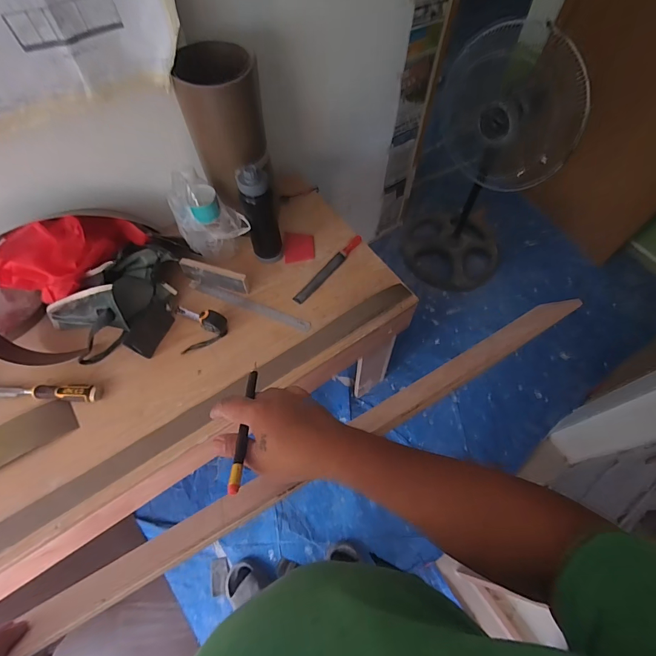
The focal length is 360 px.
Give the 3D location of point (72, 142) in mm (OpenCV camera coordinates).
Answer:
(-536, -393, 802)

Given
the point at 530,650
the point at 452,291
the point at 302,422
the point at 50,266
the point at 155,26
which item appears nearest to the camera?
the point at 530,650

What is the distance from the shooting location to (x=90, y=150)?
0.829 metres

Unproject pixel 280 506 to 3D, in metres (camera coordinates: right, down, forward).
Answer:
(-0.164, 0.626, 1.270)

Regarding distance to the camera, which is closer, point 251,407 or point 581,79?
point 251,407

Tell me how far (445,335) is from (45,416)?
140.8cm

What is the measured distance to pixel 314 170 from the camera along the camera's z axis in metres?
1.329

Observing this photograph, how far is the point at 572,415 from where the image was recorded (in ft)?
4.544

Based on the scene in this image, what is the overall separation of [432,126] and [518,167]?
2.110ft

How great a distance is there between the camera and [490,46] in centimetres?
124.7

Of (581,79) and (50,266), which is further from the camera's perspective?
(581,79)

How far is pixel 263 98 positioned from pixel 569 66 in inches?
34.72

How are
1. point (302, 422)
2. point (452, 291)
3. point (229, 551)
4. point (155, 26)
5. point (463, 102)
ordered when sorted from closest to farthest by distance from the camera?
point (302, 422) < point (155, 26) < point (229, 551) < point (463, 102) < point (452, 291)

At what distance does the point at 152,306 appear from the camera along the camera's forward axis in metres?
0.888

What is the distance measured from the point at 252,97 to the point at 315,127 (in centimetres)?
48.8

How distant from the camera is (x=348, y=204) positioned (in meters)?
1.535

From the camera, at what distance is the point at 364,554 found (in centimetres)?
120.3

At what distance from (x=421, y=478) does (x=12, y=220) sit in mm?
1045

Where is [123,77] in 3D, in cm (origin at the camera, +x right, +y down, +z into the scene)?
(-40.4, -49.8, 74.9)

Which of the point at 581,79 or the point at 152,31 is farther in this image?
the point at 581,79

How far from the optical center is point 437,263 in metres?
1.739

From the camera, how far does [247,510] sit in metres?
0.357

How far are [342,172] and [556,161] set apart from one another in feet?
2.409
